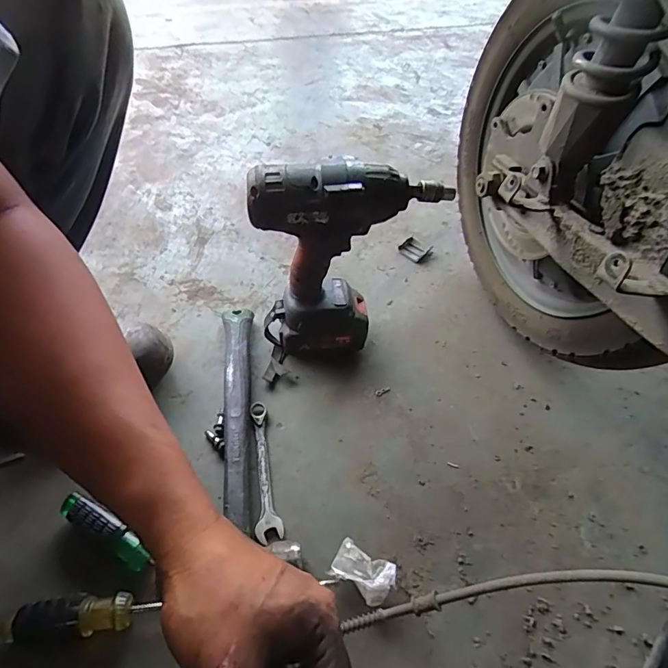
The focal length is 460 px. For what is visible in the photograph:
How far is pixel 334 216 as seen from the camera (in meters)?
0.455

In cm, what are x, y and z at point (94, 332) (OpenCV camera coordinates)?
(-13.6, -0.1, 26.3)

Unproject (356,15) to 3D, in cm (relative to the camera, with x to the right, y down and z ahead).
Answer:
(6.7, -96.5, 140.2)

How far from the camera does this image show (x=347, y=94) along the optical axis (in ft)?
3.584

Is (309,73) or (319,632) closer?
(319,632)

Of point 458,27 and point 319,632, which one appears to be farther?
point 458,27

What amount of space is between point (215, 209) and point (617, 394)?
681mm

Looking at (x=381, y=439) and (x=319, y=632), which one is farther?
(x=381, y=439)

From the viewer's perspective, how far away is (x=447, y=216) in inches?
32.48

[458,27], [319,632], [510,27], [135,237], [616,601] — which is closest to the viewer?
[319,632]

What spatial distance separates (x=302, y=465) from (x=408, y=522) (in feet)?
0.437

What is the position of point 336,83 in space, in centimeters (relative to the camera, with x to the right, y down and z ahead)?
(0.6, -61.5, 113.5)

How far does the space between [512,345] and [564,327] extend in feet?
0.378

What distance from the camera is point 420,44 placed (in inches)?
50.56

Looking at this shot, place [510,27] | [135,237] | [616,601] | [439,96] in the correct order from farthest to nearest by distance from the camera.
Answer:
[439,96], [135,237], [510,27], [616,601]

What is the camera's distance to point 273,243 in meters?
0.774

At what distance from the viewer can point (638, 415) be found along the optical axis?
1.983 feet

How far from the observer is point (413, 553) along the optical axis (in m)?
0.484

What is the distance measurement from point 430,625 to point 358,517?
0.120 metres

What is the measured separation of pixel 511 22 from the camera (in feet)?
1.775

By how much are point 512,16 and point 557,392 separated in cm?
46.3

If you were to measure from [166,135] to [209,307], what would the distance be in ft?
1.581

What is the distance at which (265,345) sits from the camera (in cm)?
63.0
